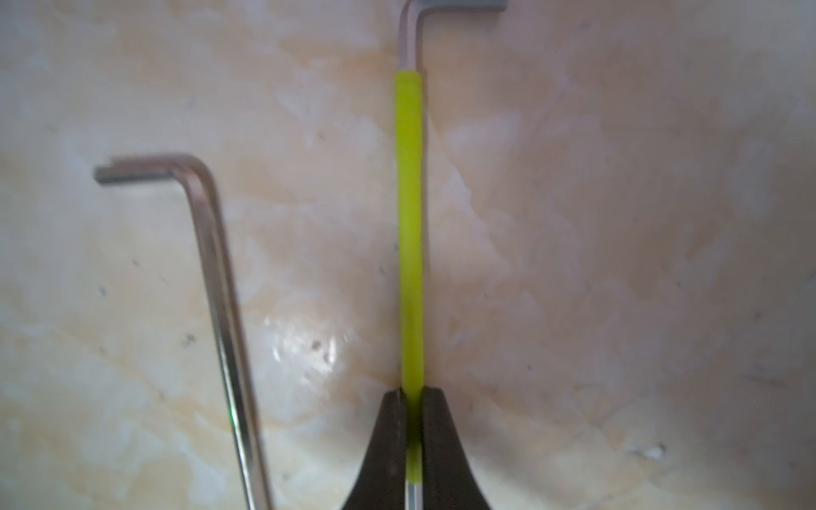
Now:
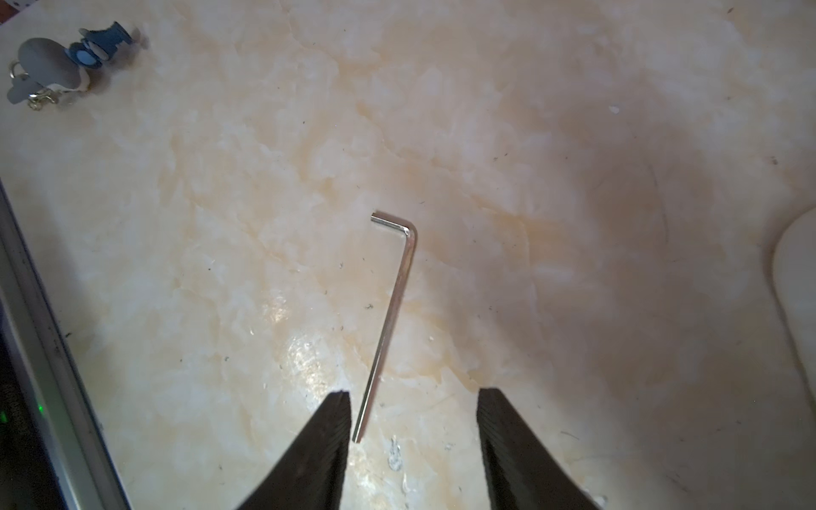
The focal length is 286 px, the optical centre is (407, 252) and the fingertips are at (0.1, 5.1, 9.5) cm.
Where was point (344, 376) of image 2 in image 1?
[204, 464]
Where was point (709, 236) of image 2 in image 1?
out of view
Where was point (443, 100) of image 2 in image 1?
out of view
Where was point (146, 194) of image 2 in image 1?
out of view
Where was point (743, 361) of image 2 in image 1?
out of view
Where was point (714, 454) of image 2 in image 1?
out of view
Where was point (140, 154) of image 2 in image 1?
out of view
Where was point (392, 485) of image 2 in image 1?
out of view
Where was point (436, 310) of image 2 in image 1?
[305, 293]
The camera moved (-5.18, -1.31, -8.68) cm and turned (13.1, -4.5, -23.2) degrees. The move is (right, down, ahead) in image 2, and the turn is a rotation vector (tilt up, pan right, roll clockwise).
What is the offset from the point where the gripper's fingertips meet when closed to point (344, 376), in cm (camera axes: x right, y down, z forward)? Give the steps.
Match in image 1: (204, 464)
Lens distortion: small
Corrected for the turn = (204, 464) rotated by (-13.1, 4.5, 23.2) degrees = (118, 450)
Disparity in x = 118 - 344 = -226 px
Pixels from centre = 118 - 407 = -289 px
Depth = (focal length * move right - pixels from centre * move ahead) / disparity = (286 * (-5.18) - (-289) * (-8.68)) / (-226) = (-1481.48 - 2508.52) / (-226) = -3990 / (-226) = 17.7 cm
Right of the camera ≈ -3.9 cm
Down from the camera ≈ 7.1 cm
From the fingertips = (right, down, depth) - fingertips = (-3.9, 7.1, 17.7) - (0.1, 5.1, 9.5) = (-4.0, 2.0, 8.2) cm
Between the fingers? no
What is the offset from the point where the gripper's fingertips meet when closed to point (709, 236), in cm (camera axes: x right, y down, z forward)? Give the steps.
Match in image 1: out of view, so can't triangulate
Depth by eye ≈ 17.6 cm
Right of the camera = (x - centre x) * depth / focal length = (709 - 407) * 17.6 / 286 = 18.6 cm
Down from the camera = (y - centre y) * depth / focal length = (236 - 252) * 17.6 / 286 = -1.0 cm
From the fingertips = (right, down, depth) - fingertips = (18.6, -1.0, 17.6) - (0.1, 5.1, 9.5) = (18.5, -6.1, 8.1) cm
Between the fingers? no
